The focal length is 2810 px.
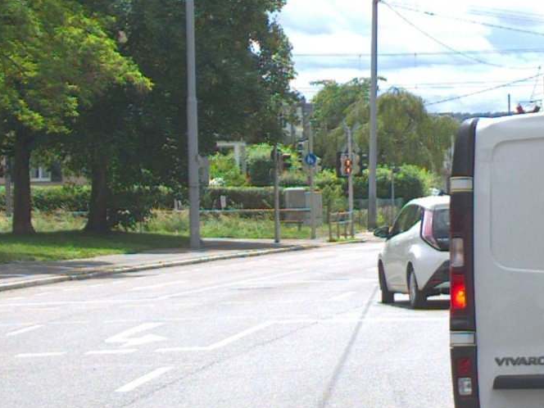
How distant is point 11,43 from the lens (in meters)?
69.3

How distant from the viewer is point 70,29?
208 ft

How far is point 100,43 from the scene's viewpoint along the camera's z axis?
64962 mm

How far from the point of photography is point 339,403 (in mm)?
20427
